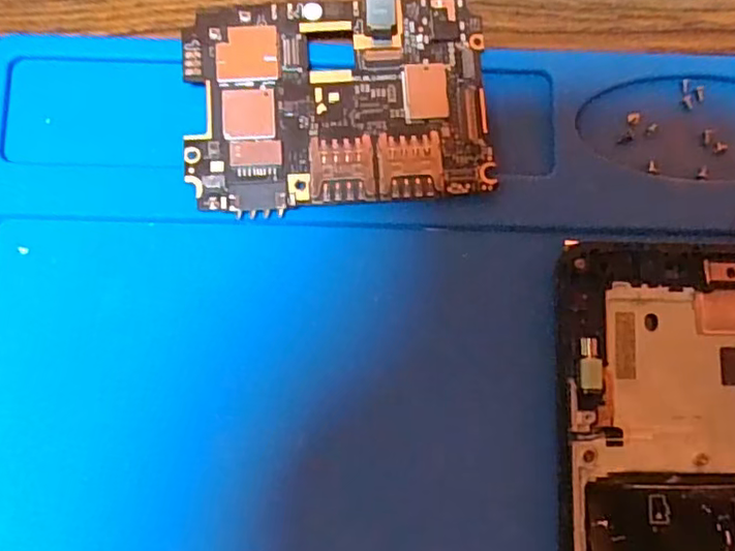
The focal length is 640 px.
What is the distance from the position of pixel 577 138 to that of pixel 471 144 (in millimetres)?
25

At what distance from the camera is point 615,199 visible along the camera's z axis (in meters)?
0.144

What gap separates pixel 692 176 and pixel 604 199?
0.072 ft

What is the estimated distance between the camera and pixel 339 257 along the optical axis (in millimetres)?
143

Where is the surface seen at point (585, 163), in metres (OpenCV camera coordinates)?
(0.050, -0.025, 0.145)

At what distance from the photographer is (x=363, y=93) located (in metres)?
0.142

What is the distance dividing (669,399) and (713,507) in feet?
0.076

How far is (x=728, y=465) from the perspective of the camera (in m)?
0.133

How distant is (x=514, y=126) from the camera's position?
0.480 feet

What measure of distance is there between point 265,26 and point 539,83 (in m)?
0.064

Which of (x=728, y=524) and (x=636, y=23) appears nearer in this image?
(x=728, y=524)

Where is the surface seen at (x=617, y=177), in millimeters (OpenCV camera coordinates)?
(57, -22, 145)

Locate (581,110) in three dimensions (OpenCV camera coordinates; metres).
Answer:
(0.049, -0.038, 0.147)

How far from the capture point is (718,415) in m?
0.135

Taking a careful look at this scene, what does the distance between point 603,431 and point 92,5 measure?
0.488 feet

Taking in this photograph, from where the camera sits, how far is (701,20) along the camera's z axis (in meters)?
0.154

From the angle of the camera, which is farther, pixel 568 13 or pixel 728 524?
pixel 568 13

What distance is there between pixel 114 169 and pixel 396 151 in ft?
0.210

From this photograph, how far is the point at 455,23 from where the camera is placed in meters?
0.145

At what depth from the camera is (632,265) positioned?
0.137 meters
